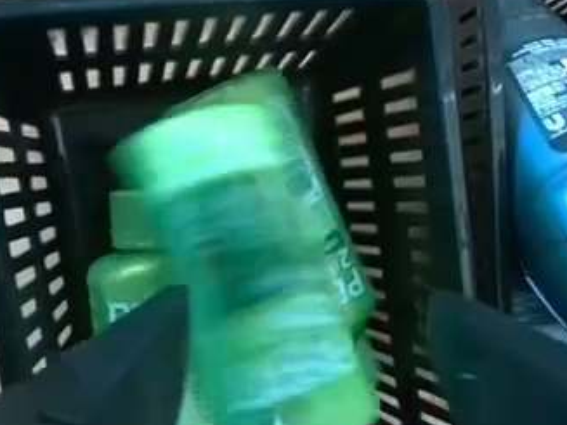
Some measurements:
The segment joining the bright green bottle @ (255, 295) and point (130, 167) has a length of 4.8 centimeters.
Measured from the camera, point (71, 339) is 15.8 centimeters away.
The distance between the camera and the bright green bottle @ (255, 295) comes out to 14.3 centimeters.
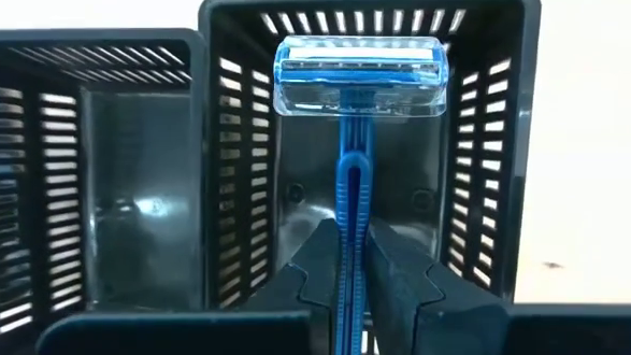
The segment joining the blue razor @ (360, 79) and point (461, 54) has a length of 9.0 centimeters.
Measured from the camera, point (276, 237) is 18.2 centimeters away.
The distance between the camera and the blue razor @ (360, 79) comes out to 7.8 centimeters.
